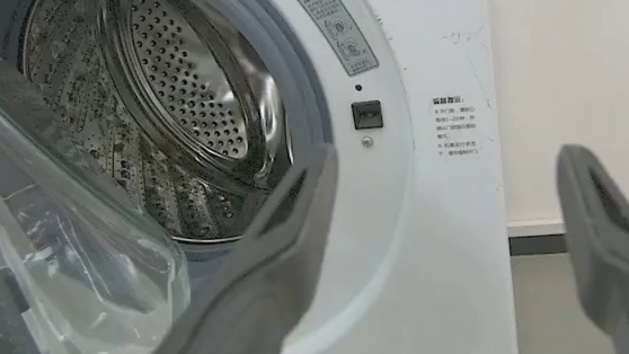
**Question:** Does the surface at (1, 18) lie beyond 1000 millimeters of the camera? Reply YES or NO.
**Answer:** NO

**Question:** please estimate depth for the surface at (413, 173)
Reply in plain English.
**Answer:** From where the picture was taken, the surface at (413, 173) is about 414 millimeters away.

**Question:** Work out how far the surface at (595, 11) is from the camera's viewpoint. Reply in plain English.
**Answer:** In camera coordinates, the surface at (595, 11) has a depth of 762 millimeters.

